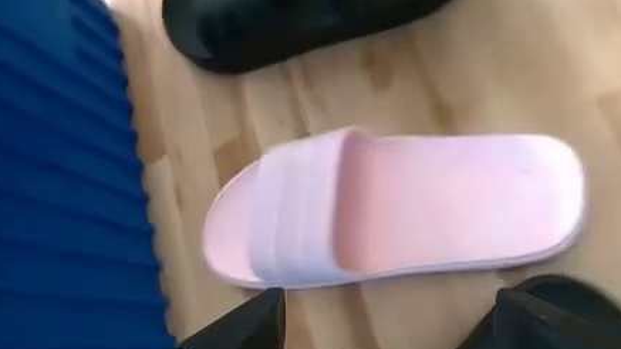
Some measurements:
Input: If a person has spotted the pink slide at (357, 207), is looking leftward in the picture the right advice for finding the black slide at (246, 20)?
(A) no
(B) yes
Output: B
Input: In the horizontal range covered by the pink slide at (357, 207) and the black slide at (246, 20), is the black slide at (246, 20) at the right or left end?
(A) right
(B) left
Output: B
